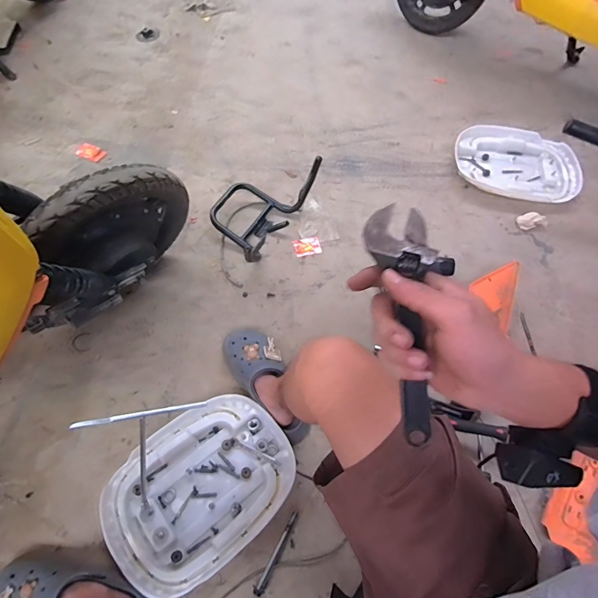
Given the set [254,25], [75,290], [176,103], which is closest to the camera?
[75,290]

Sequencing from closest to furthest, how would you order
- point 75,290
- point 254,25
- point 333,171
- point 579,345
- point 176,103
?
point 75,290
point 579,345
point 333,171
point 176,103
point 254,25

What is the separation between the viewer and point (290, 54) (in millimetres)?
1461

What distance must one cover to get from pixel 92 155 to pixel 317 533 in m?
1.21

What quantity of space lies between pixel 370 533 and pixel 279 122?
1.22 meters

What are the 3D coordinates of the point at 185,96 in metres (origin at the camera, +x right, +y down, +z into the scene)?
(-0.393, -0.691, 1.332)

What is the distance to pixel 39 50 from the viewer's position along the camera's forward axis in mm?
1427

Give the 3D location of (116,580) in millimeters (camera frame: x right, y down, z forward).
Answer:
(-319, 492, 639)

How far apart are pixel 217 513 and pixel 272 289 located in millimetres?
514

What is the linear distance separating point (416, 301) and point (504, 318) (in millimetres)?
746

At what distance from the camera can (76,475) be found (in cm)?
73.6

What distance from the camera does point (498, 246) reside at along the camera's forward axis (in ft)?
3.41

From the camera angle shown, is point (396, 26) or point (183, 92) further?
point (396, 26)

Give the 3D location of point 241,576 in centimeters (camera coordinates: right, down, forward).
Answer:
(-10.6, 50.6, 67.0)

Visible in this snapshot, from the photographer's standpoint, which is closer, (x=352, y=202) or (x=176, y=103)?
(x=352, y=202)

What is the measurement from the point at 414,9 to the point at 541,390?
69.37 inches

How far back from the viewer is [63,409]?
80.6cm

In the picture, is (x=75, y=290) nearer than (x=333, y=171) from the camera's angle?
Yes

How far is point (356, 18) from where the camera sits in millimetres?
1608

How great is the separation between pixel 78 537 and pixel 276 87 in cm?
140.3

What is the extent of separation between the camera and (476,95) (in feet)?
4.56

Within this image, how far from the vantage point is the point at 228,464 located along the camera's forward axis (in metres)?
0.76

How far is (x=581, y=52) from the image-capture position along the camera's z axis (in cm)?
150.8
